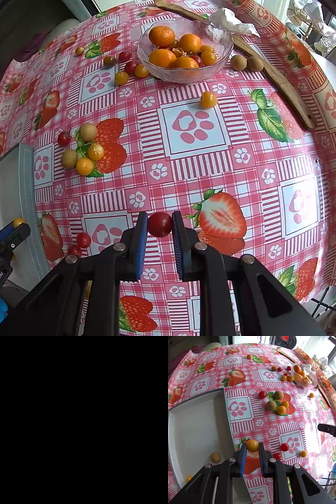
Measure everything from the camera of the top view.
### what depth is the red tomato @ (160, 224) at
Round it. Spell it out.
Eleven centimetres.

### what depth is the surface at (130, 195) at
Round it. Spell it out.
Eighteen centimetres.

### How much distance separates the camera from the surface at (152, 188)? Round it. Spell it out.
Eighteen centimetres.

